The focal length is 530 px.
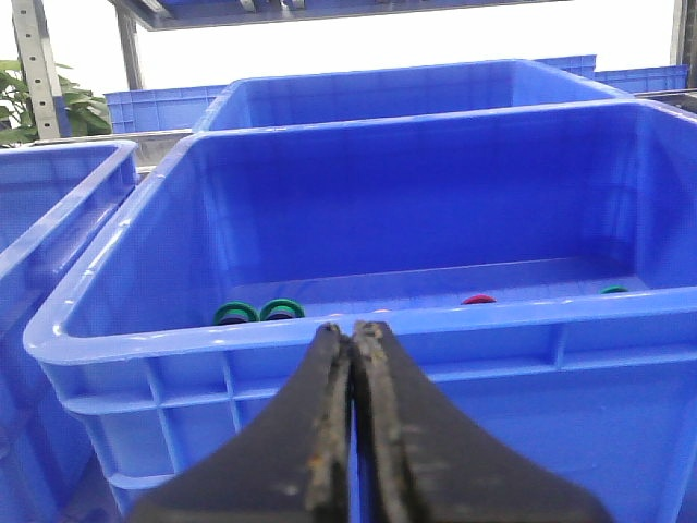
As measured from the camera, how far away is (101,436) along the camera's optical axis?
0.228 meters

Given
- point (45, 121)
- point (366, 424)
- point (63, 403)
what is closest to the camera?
point (366, 424)

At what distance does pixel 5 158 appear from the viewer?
478 mm

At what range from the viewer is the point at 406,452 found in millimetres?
65

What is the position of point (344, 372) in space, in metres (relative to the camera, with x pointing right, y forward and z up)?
(-0.001, 0.101, -0.025)

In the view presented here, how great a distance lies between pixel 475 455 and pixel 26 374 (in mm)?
296

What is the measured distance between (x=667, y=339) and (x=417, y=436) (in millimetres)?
191

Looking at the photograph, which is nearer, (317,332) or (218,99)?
(317,332)

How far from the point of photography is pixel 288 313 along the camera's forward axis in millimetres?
445

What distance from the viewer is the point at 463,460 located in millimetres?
64

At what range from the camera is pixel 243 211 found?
0.513 m

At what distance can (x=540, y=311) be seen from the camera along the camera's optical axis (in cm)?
20.9

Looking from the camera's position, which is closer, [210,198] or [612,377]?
[612,377]

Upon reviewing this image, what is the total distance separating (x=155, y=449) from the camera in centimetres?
23.1

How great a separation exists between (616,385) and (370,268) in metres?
0.335

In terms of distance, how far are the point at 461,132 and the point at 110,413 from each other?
0.378 metres

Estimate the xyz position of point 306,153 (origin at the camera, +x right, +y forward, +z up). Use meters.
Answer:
(-0.040, 0.492, 0.078)

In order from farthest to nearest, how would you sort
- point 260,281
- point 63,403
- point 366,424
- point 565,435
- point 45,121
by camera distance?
point 45,121
point 260,281
point 565,435
point 63,403
point 366,424

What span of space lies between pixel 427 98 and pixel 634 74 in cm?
141.6

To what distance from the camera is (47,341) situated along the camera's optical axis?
0.209 metres

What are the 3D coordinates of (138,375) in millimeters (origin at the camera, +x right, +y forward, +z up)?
(-82, 210, -54)

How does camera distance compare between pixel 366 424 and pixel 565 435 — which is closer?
pixel 366 424
